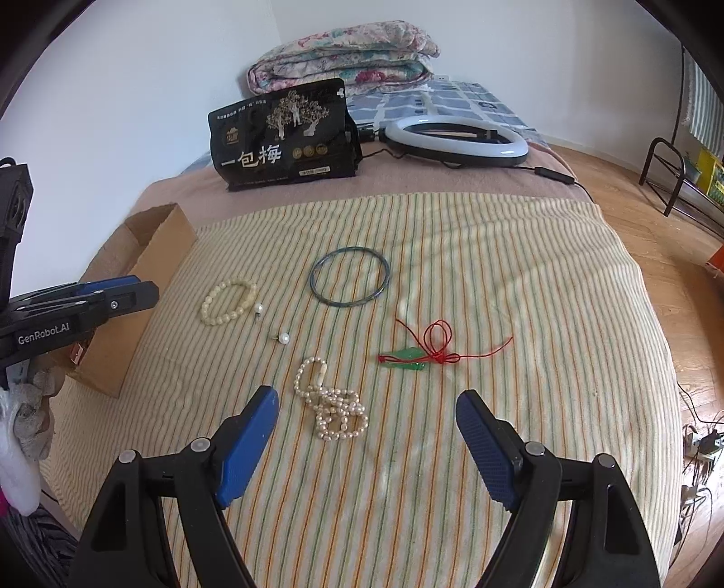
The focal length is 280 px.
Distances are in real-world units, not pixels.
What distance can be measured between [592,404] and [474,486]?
0.357ft

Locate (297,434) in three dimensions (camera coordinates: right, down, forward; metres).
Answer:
(-0.045, 0.081, 0.171)

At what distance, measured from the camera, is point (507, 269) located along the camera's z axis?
0.731ft

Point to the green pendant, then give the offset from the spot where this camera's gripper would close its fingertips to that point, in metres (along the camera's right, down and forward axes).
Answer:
(405, 356), offset (0.028, -0.007, 0.063)

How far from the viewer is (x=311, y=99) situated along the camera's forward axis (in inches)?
11.36

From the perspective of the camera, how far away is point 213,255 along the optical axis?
300 millimetres

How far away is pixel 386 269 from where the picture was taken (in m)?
0.24

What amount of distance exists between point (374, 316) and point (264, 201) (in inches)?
10.44

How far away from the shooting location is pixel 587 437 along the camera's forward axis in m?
0.13

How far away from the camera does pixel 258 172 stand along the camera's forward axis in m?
0.37

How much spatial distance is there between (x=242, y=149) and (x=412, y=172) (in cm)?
26.0

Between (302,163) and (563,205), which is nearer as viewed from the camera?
(563,205)

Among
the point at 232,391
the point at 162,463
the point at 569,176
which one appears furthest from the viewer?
the point at 569,176

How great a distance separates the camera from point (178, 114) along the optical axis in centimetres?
55.5

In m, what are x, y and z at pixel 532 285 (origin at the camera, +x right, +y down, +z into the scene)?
(0.146, -0.026, 0.210)

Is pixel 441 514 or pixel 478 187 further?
pixel 478 187

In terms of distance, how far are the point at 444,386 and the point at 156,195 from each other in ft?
2.42

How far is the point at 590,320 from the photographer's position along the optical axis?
18.1cm
